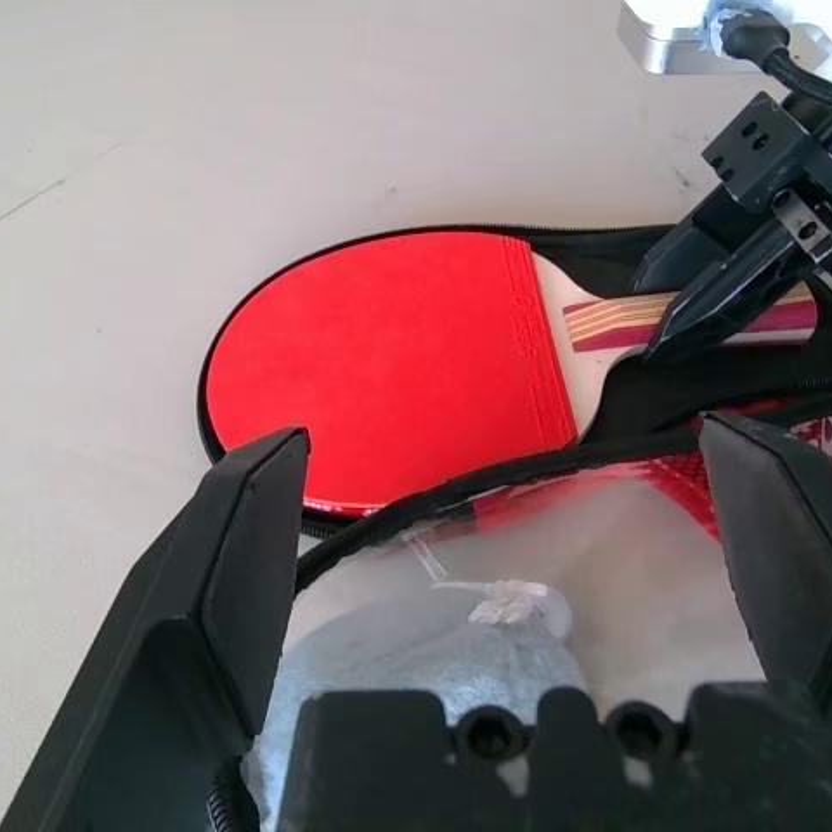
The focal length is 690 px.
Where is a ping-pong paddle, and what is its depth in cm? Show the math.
Position in the image: (437, 356)
Edges: (205, 431), (595, 298)
Apparent span = √((595 - 205)² + (431 - 298)²) = 412 px
Actual span ≈ 18.0 cm
Depth = focal length × actual span / apparent span = 690 × 18.0 / 412 = 30.1 cm
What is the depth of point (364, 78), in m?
0.521
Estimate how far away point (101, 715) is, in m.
0.066
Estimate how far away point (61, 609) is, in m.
0.250
